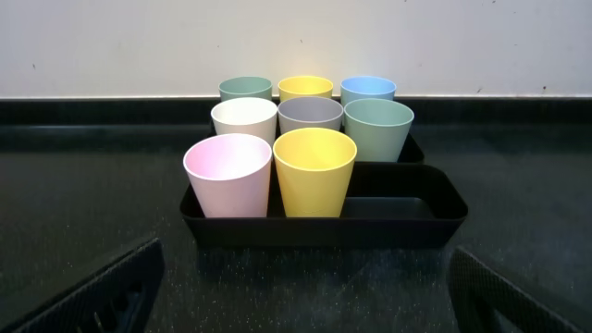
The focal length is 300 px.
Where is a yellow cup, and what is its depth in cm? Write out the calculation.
Location: (315, 152)
Opposite edges: (314, 128), (314, 215)
Size in the image = 215 - 128 = 87 px
True size ≈ 8.4 cm
Depth = focal length × true size / size in the image = 300 × 8.4 / 87 = 29.0 cm
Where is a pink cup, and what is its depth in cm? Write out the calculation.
Location: (227, 161)
Opposite edges: (227, 134), (227, 216)
Size in the image = 216 - 134 = 82 px
True size ≈ 7.7 cm
Depth = focal length × true size / size in the image = 300 × 7.7 / 82 = 28.2 cm
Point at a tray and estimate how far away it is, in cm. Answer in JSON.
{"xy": [405, 209], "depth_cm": 32.6}
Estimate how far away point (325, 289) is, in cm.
24.8
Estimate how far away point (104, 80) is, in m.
0.47
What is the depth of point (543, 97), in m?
0.46
